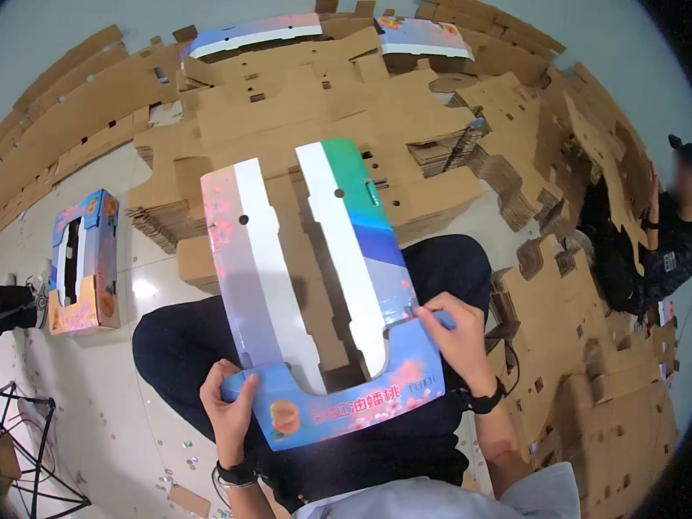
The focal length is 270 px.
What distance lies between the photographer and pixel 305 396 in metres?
0.291

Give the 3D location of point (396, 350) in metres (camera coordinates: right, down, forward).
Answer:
(0.064, 0.113, 0.314)

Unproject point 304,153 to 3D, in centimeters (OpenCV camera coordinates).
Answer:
(-5.9, -15.4, 36.2)

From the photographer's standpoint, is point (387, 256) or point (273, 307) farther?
point (387, 256)

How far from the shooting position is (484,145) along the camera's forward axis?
0.748 meters

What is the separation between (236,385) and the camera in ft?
0.882

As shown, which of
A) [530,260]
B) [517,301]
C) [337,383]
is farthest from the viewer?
[530,260]

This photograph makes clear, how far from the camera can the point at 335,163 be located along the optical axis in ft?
1.201

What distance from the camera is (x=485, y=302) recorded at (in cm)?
40.4

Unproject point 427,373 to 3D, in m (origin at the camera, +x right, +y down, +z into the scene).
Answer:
(0.111, 0.151, 0.317)

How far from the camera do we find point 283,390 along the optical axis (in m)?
0.286

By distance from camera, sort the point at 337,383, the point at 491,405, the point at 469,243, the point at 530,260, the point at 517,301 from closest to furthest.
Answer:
the point at 491,405, the point at 337,383, the point at 469,243, the point at 517,301, the point at 530,260

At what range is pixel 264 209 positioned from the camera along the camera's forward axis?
338mm

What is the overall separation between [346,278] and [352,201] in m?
0.107

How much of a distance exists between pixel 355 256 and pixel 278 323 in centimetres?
12.9

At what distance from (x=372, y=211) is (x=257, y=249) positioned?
162 millimetres

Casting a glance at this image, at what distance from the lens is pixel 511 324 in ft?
1.767

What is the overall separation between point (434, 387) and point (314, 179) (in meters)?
0.331

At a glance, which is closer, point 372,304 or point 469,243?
point 372,304

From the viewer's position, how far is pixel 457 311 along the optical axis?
28.6 centimetres

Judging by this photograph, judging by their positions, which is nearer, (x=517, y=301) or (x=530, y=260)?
(x=517, y=301)

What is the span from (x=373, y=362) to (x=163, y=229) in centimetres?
51.4

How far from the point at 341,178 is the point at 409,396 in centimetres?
31.4
